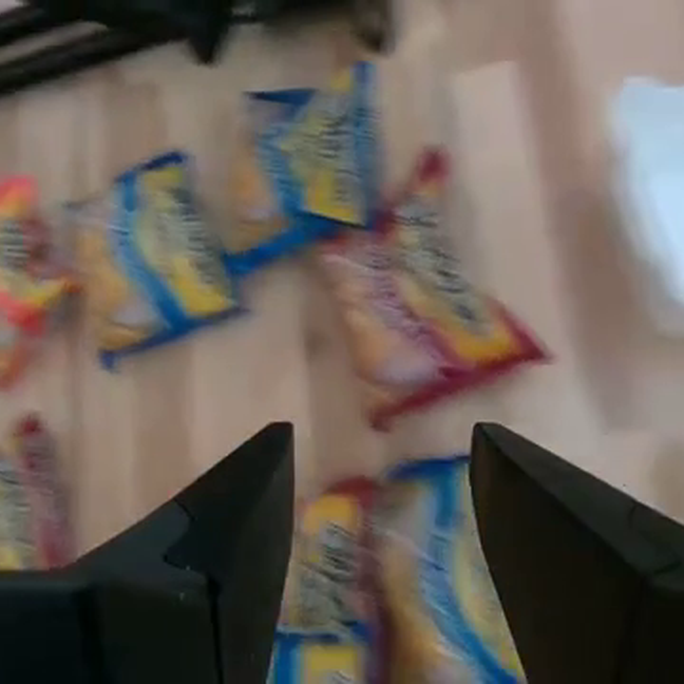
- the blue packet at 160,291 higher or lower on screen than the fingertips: Higher.
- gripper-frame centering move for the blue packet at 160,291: Left: 13.0 centimetres; down: 6.1 centimetres.
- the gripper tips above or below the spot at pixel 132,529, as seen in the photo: Above.
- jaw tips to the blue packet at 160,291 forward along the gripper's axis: 32.3 centimetres.
